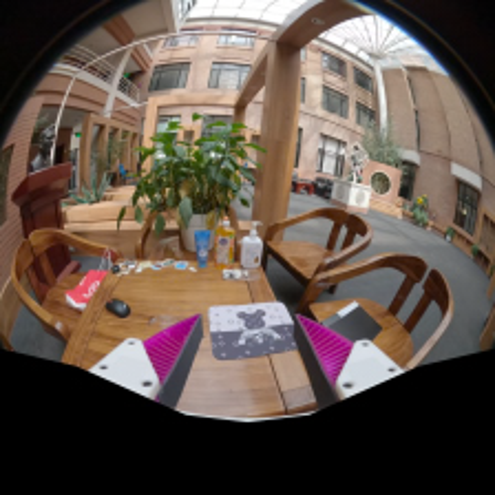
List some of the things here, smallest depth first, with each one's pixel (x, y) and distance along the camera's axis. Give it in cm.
black computer mouse: [118, 308], 47.7 cm
yellow bottle: [224, 237], 75.5 cm
blue tube: [202, 237], 76.0 cm
white pump bottle: [250, 246], 79.1 cm
wooden chair: [303, 261], 129.7 cm
green potted plant: [378, 142], 578.3 cm

